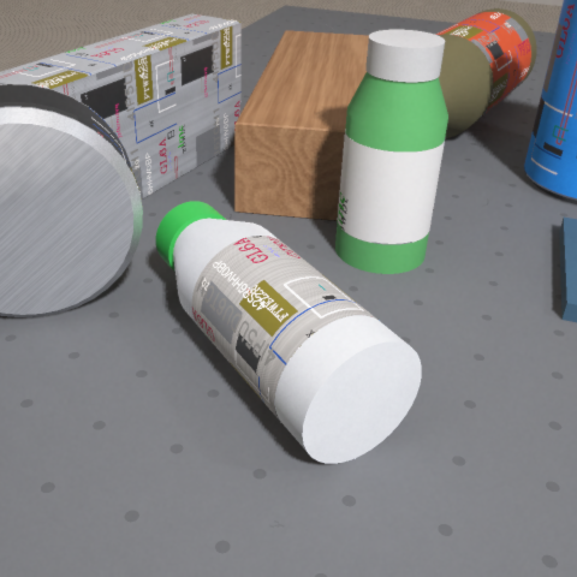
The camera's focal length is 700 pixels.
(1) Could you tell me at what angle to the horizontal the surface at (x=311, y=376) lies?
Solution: 50 deg.
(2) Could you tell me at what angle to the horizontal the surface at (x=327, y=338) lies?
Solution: 21 deg.
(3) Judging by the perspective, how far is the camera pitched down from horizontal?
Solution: 33 deg.
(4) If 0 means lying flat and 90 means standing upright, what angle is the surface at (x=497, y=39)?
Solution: 36 deg.
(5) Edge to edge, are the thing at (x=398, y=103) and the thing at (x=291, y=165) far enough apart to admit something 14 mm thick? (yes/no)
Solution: No.
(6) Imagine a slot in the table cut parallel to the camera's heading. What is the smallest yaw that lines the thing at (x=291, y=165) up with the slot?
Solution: 5 deg.
